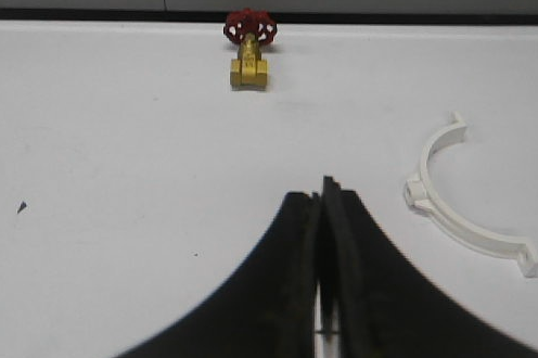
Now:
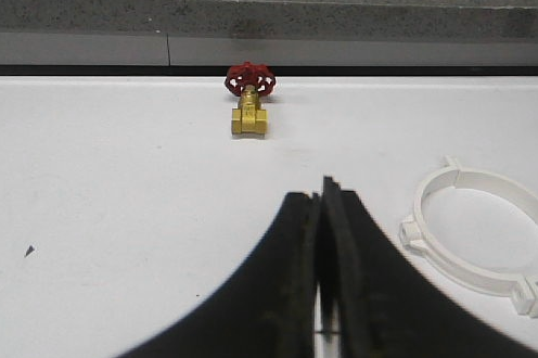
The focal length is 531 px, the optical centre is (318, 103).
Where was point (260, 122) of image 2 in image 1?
[261, 73]
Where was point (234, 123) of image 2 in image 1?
[233, 74]
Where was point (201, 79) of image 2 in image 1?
[198, 26]
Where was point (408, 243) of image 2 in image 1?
[413, 203]
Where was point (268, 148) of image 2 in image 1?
[269, 101]
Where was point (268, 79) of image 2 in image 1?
[269, 27]
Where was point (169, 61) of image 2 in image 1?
[165, 5]
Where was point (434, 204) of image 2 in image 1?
[440, 161]
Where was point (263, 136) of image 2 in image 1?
[263, 88]
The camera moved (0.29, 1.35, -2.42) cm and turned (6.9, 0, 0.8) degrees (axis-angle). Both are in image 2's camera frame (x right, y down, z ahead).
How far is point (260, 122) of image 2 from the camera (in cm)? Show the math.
Match in image 1: (261, 73)
Lens distortion: small
Without the rotation = (261, 73) rotated by (-6.9, 0, -0.8) degrees = (261, 138)
Shift in y = 138 - 122 = 16 px
Pixels from centre = 138 - 103 = 35 px
Depth = (focal length × move down - pixels from centre × move ahead) / shift = (531 × 1.35 - 35 × (-2.42)) / 16 = (716.85 - (-84.7)) / 16 = 801.55 / 16 = 50.1 cm
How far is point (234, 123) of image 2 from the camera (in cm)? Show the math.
Match in image 1: (233, 74)
Lens distortion: small
Without the rotation = (233, 74) rotated by (-6.9, 0, -0.8) degrees = (233, 139)
Shift in y = 139 - 123 = 16 px
Pixels from centre = 139 - 103 = 36 px
Depth = (focal length × move down - pixels from centre × move ahead) / shift = (531 × 1.35 - 36 × (-2.42)) / 16 = (716.85 - (-87.12)) / 16 = 803.97 / 16 = 50.2 cm
